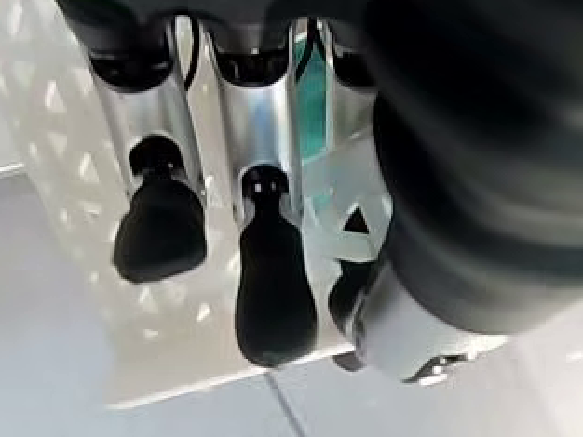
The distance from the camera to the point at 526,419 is 114 centimetres.
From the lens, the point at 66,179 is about 20 centimetres away.
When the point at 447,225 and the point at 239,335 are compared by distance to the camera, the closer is the point at 447,225.
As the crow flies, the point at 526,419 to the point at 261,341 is 120 centimetres.
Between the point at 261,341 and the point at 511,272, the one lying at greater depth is the point at 261,341.
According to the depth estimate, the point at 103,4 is 9 centimetres from the camera.
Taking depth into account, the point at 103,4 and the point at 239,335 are 6 centimetres apart.
